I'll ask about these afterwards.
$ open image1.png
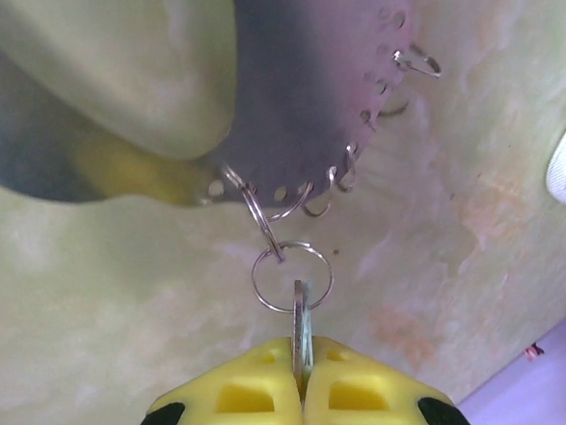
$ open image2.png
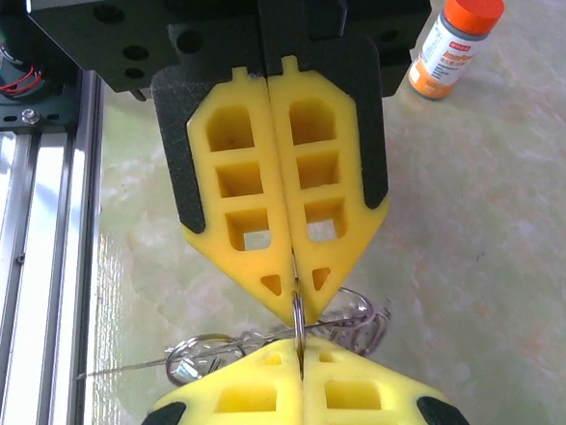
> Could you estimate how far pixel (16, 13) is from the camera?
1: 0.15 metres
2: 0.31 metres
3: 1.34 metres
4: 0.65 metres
2
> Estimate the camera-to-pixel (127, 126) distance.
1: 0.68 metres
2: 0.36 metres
2
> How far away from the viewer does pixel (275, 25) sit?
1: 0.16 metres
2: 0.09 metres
2
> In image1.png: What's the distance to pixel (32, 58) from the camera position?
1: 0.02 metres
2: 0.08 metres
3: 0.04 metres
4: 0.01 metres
2
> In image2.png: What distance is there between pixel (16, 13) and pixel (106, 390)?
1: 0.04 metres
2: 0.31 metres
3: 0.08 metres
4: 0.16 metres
2
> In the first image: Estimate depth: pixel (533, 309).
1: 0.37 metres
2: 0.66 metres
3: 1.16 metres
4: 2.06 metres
1
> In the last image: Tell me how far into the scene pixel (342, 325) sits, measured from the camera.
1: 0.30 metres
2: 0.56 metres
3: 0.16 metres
1
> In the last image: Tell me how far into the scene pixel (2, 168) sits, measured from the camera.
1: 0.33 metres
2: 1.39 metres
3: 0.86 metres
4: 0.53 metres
1
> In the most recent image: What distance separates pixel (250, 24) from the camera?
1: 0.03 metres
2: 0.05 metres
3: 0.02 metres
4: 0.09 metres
4
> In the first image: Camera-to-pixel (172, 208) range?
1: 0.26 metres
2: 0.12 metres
2
